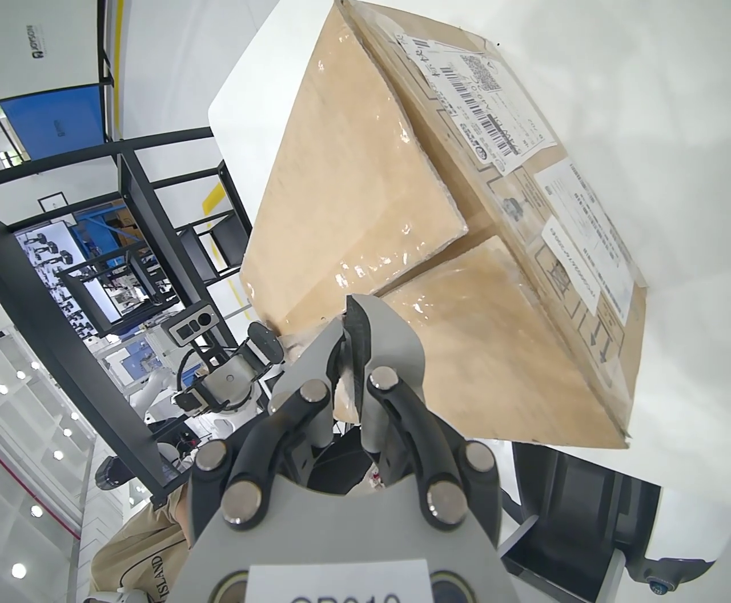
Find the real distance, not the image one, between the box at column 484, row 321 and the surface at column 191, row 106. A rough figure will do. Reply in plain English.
The box at column 484, row 321 and the surface at column 191, row 106 are 2387 millimetres apart.
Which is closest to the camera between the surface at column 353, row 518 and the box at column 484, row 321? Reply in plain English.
Comparing the surface at column 353, row 518 and the box at column 484, row 321, the smaller distance from the camera belongs to the surface at column 353, row 518.
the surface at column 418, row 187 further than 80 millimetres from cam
yes
